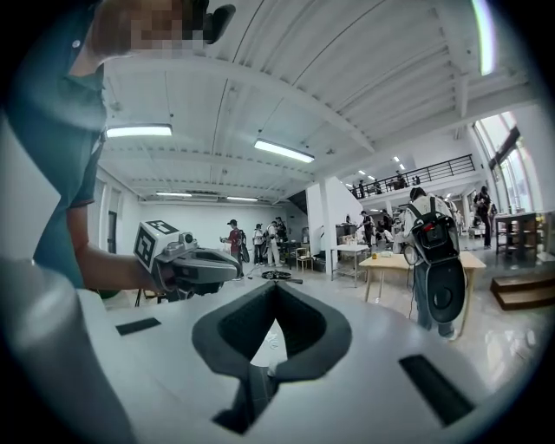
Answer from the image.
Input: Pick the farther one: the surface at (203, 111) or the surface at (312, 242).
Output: surface at (312, 242)
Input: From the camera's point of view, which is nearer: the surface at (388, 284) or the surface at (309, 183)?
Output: surface at (388, 284)
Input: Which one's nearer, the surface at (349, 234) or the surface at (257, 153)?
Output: surface at (257, 153)
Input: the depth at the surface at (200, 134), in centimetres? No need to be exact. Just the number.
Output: 178
